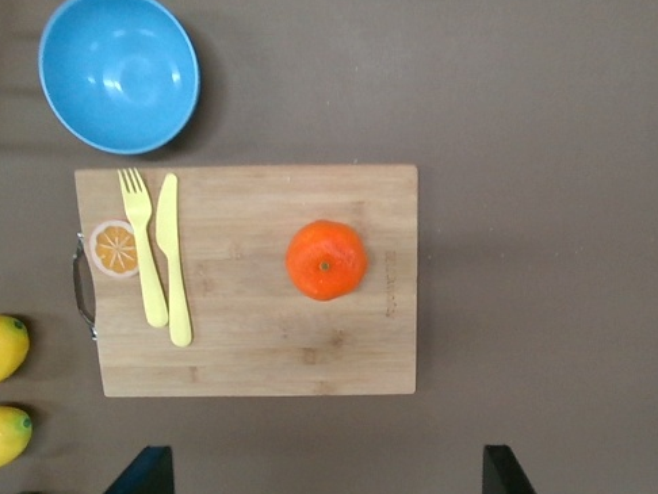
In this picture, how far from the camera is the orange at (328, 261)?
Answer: about 46.5 cm
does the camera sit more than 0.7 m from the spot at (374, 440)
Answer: no
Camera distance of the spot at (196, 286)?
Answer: about 53.5 cm
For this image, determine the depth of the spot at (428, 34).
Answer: about 48.9 cm
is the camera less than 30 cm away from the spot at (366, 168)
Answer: no
